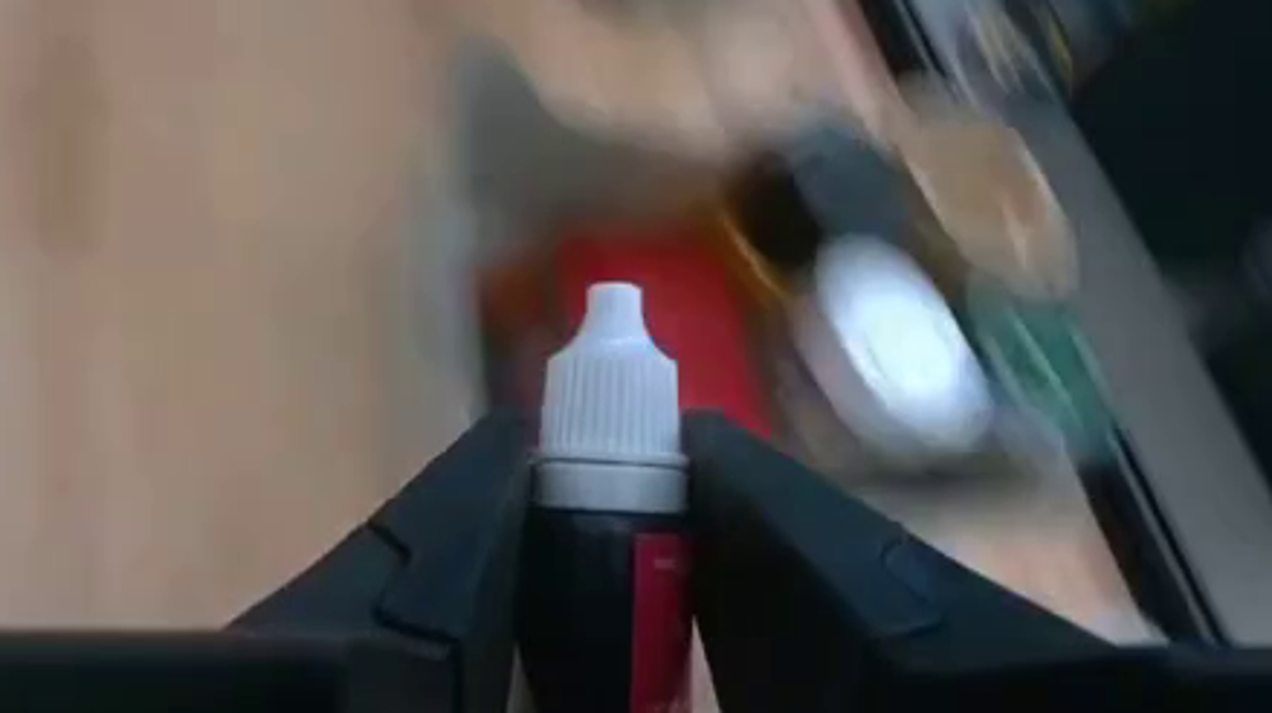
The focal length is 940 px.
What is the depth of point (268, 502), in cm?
25.8
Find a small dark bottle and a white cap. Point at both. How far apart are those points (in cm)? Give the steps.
Small dark bottle: at (607, 555), depth ~ 9.1 cm
White cap: at (612, 384), depth ~ 9.8 cm
Gap across the image ~ 1.6 cm
Depth gap = 9.8 - 9.1 = 0.7 cm
Straight-line distance = sqrt(gap across the image**2 + depth gap**2) = sqrt(1.6**2 + 0.7**2) = 1.7 cm
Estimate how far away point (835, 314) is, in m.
0.228
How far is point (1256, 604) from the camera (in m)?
1.781
